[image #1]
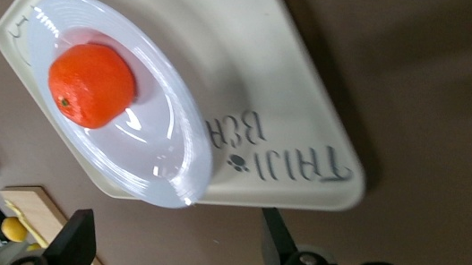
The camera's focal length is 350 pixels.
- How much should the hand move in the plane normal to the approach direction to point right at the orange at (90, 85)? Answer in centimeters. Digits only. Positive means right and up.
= (-7.7, 5.1)
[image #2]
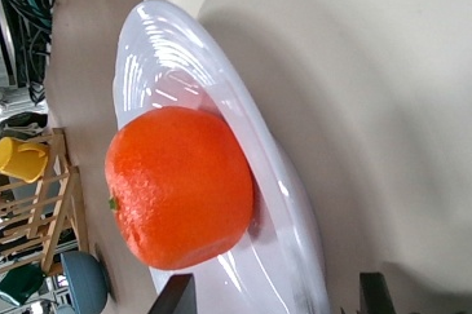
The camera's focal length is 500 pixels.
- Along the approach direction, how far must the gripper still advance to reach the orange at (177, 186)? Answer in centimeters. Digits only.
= 4.3
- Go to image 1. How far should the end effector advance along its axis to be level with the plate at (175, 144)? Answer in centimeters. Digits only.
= 16.4
